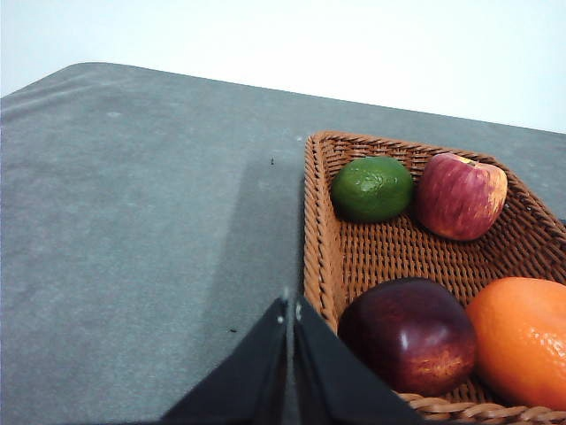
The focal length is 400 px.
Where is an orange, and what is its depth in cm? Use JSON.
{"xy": [521, 340], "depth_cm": 20.6}
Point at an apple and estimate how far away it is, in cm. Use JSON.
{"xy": [460, 196], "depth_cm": 32.6}
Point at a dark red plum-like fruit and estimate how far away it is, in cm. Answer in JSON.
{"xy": [409, 335], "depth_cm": 19.1}
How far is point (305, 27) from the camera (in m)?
0.66
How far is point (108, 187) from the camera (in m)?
0.38
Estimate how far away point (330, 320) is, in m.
0.19
